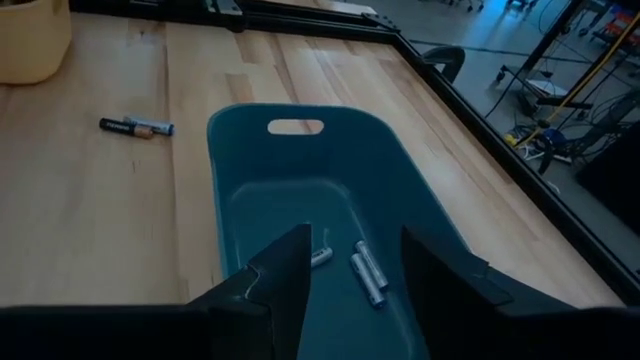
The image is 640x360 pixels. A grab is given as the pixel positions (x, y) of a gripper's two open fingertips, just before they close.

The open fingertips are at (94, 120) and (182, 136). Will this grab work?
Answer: Yes

